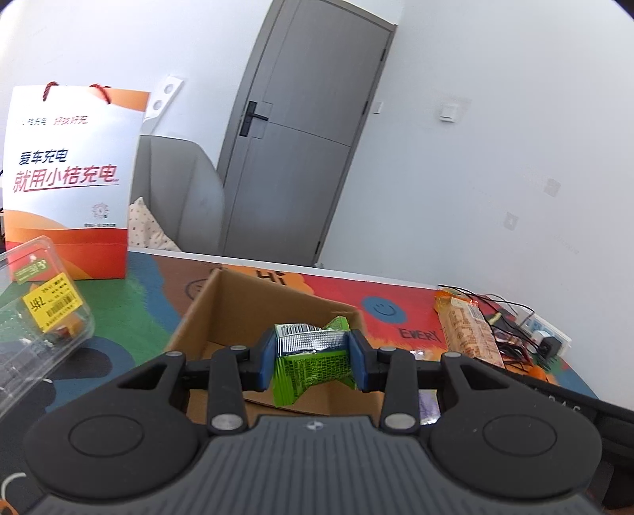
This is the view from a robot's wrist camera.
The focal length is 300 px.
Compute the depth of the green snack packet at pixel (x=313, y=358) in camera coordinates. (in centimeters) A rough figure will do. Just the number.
13
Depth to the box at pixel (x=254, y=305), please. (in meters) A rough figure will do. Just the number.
0.30
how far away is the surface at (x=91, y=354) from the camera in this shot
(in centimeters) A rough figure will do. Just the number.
24
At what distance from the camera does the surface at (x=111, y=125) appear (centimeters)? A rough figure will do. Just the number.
26
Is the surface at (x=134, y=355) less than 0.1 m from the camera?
no
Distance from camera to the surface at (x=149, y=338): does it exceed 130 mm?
yes
